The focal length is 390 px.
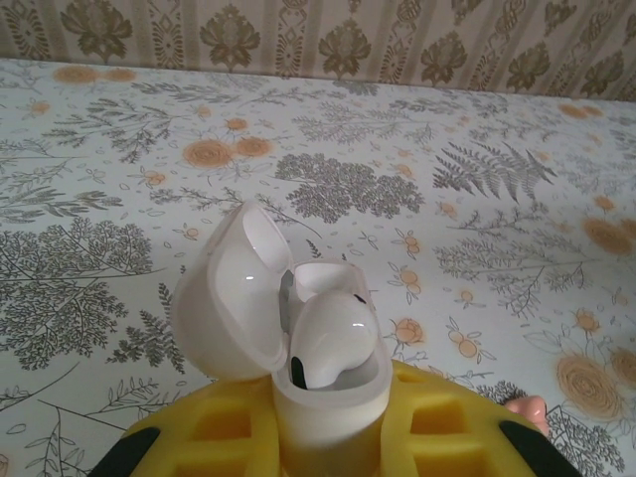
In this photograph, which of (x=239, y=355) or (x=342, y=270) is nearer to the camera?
(x=239, y=355)

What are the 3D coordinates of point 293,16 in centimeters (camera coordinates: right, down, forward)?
(-3.3, -26.2, 45.2)

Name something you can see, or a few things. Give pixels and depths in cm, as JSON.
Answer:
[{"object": "charging case", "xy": [234, 299], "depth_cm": 6.5}, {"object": "seated earbud", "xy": [328, 339], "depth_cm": 6.5}]

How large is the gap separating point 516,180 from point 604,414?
0.759 feet

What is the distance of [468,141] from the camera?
42.8cm

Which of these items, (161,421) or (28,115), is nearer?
(161,421)

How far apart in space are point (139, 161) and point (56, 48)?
9.44 inches

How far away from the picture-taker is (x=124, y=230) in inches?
10.41

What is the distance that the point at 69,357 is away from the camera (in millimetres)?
202

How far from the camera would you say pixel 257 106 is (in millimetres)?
404

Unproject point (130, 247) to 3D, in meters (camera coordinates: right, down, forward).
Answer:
(-0.126, 0.006, 0.255)

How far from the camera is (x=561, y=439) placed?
0.707 ft

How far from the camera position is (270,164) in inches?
13.42

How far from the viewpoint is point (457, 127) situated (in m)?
0.445

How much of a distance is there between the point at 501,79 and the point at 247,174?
0.446m

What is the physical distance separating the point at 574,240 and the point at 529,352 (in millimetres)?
144

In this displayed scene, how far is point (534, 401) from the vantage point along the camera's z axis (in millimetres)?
213

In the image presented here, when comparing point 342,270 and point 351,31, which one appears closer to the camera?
point 342,270
